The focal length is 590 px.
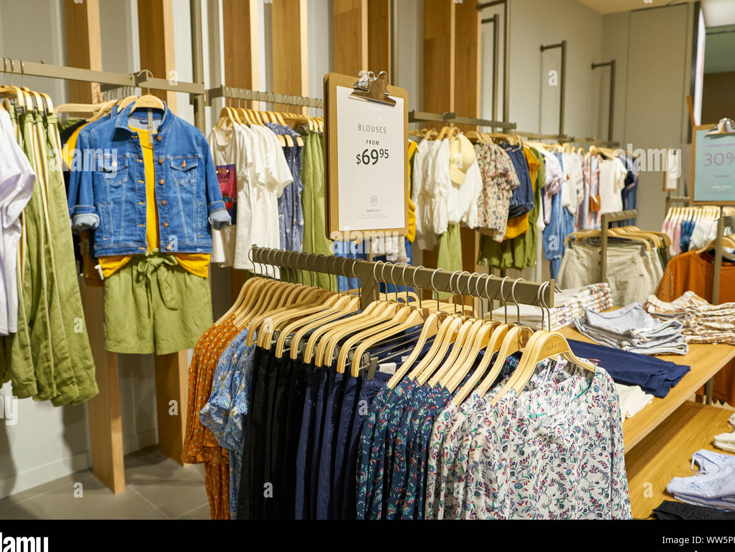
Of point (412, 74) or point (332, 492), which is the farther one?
point (412, 74)

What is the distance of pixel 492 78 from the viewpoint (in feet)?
19.3

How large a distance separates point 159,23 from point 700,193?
3.03m

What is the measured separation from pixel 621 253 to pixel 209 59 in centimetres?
272

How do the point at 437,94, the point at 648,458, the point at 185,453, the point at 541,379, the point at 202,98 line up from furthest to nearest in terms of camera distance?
the point at 437,94
the point at 202,98
the point at 648,458
the point at 185,453
the point at 541,379

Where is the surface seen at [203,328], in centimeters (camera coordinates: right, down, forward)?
(-82, 26, 292)

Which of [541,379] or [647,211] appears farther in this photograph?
[647,211]

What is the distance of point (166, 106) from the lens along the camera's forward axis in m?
2.79

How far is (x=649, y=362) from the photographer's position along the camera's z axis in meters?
2.17

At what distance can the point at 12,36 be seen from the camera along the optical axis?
2844 millimetres

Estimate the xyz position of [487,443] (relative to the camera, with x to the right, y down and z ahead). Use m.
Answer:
(0.23, 0.32, 1.12)

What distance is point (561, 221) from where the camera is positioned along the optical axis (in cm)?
543

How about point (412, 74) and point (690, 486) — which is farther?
point (412, 74)

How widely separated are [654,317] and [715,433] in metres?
0.64

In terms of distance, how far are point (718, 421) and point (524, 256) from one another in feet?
8.85

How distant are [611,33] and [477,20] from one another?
3.76 metres

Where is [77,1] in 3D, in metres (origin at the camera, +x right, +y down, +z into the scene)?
(-1.40, -1.32, 2.81)

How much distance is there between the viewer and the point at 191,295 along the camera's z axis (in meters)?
2.85

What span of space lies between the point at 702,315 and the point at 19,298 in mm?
2877

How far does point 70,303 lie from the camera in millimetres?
2464

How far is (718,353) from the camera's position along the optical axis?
2387 millimetres

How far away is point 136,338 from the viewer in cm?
276

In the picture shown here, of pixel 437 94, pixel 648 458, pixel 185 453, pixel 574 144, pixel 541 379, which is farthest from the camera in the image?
pixel 574 144
